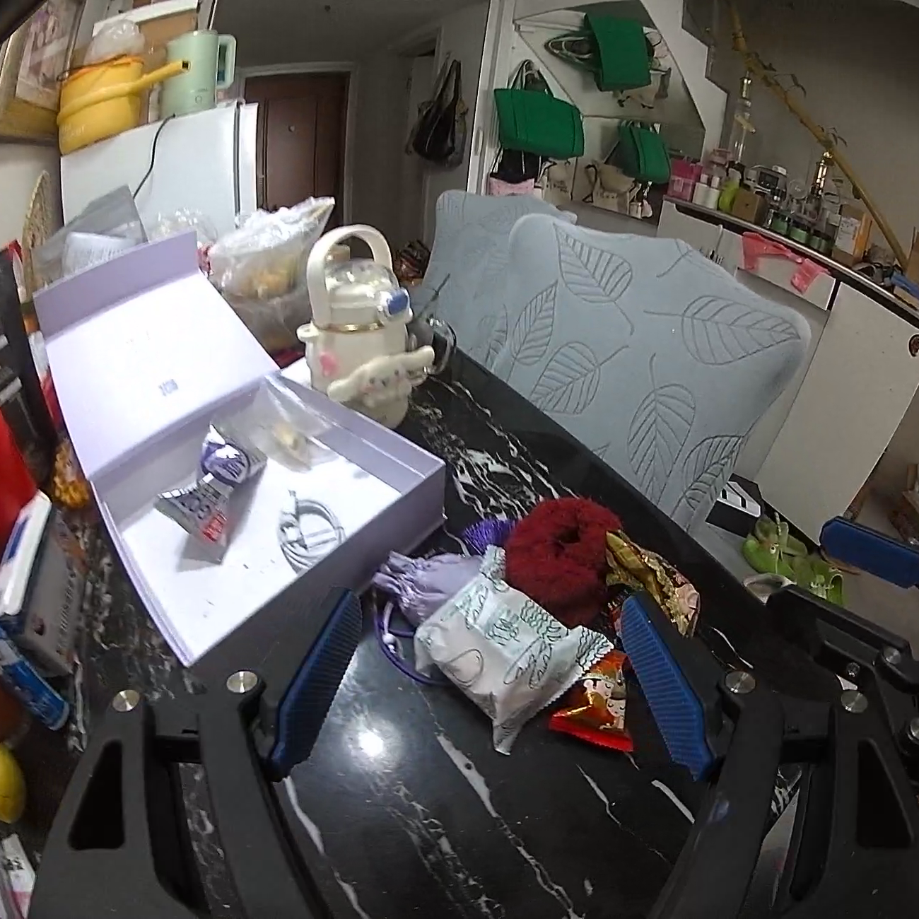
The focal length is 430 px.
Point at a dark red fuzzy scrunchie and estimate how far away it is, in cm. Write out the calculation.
Pixel: (557, 550)
Endpoints: (504, 547), (607, 569)
Size in the image = √((607 - 504)² + (569 - 547)²) = 105 px
Physical size ≈ 6.9 cm
Depth = focal length × physical size / size in the image = 430 × 6.9 / 105 = 28.3 cm
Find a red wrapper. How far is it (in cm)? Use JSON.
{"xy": [592, 716], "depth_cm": 20.7}
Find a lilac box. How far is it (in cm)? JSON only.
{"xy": [148, 352], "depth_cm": 32.7}
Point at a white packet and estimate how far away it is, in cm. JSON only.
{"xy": [502, 649], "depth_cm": 21.2}
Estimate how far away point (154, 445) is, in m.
0.298
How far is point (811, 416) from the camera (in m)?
1.196
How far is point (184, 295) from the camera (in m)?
0.378
